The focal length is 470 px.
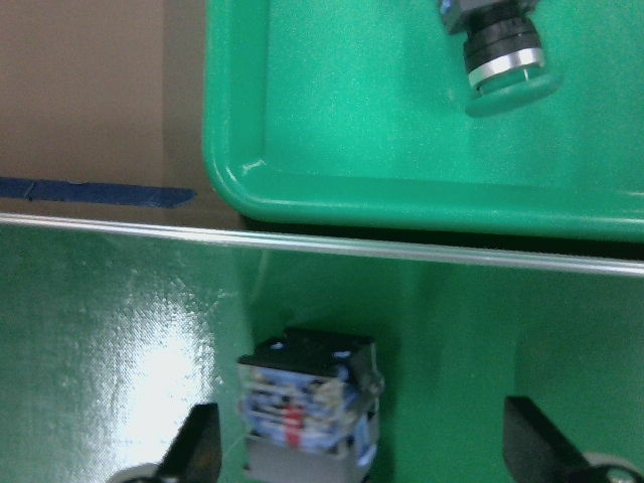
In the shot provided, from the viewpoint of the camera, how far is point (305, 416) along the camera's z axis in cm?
14.7

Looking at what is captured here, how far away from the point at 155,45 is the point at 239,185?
8.3 centimetres

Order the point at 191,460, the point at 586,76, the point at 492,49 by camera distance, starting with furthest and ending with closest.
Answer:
the point at 586,76 > the point at 492,49 > the point at 191,460

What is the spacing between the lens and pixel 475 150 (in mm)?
214

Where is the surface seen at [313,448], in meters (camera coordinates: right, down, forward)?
(-0.003, 0.066, 0.149)

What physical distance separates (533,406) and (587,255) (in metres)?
0.102

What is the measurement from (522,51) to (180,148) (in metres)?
0.154

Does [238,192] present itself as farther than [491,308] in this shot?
Yes

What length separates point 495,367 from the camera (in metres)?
0.158

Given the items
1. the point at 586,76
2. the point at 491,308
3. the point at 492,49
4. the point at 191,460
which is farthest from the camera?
the point at 586,76

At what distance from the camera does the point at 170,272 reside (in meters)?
0.160

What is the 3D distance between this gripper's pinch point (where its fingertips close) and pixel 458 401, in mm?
34

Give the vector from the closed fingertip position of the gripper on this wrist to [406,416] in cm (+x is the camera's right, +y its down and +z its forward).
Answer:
(1.7, 0.3, 0.2)

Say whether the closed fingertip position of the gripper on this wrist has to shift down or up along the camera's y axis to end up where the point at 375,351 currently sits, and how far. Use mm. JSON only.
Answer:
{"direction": "up", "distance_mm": 20}

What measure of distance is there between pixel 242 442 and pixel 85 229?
0.302 ft

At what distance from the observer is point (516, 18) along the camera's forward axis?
0.180m

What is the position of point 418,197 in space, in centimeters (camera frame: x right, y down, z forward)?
(4.1, -1.9, 20.2)

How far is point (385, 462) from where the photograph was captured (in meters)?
0.165

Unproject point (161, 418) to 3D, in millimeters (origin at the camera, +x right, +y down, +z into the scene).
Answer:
(-58, 63, 167)

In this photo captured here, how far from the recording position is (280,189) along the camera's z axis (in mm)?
205

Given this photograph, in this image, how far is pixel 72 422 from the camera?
0.169m

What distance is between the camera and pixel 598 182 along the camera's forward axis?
21.2 cm

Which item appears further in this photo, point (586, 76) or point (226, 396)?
point (586, 76)

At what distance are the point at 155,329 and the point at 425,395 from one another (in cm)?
9.6

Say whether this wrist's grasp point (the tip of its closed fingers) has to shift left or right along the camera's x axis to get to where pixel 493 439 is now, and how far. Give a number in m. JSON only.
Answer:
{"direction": "right", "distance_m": 0.047}

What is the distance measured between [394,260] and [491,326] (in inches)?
1.55

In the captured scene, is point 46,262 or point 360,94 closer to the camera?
point 46,262
